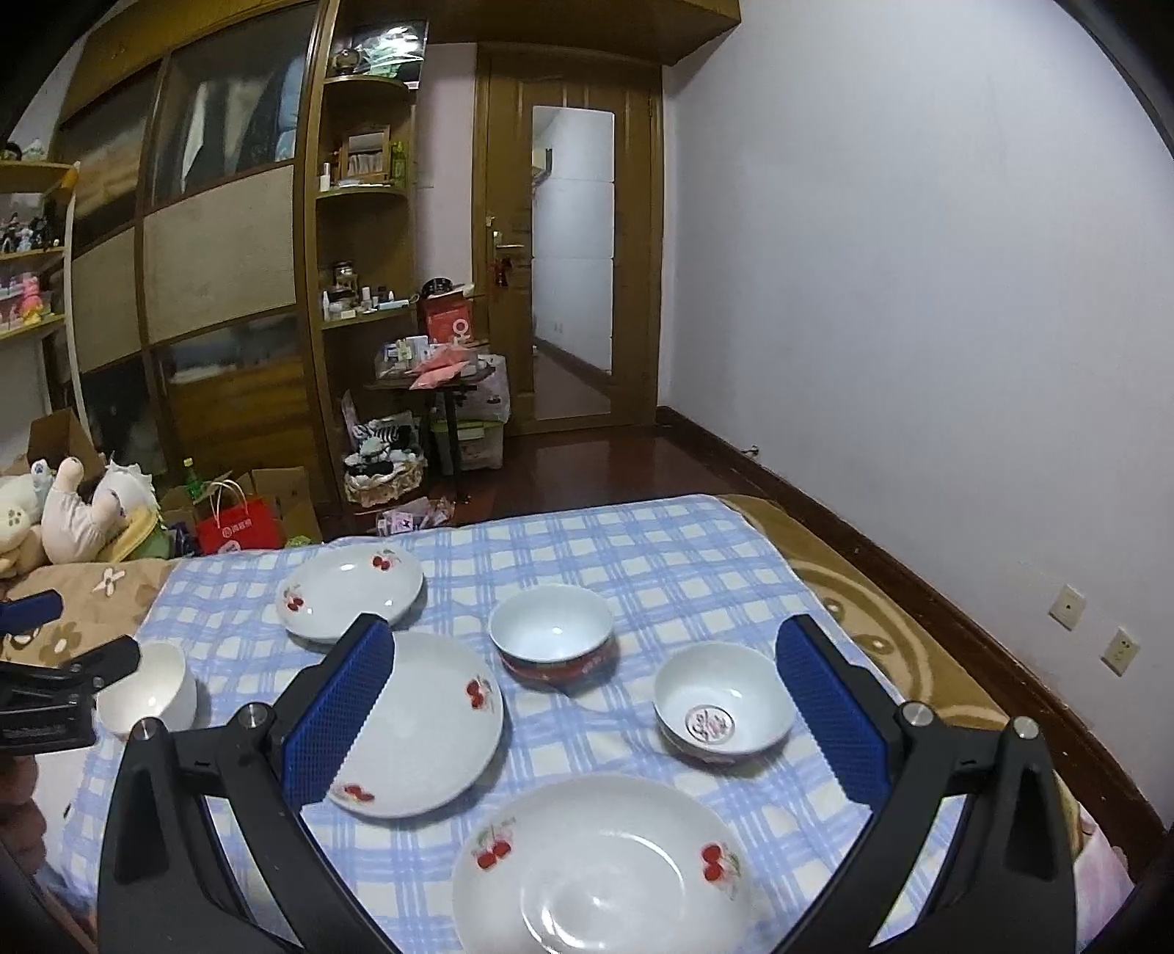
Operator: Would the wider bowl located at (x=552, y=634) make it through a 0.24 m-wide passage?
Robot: yes
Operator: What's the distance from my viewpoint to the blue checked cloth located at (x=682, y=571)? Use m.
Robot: around 0.510 m
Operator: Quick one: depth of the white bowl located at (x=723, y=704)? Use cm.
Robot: around 34.1 cm
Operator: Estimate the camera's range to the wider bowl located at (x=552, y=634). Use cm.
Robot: around 42.0 cm
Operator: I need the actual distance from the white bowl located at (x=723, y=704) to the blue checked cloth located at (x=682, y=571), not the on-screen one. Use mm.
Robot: around 190 mm
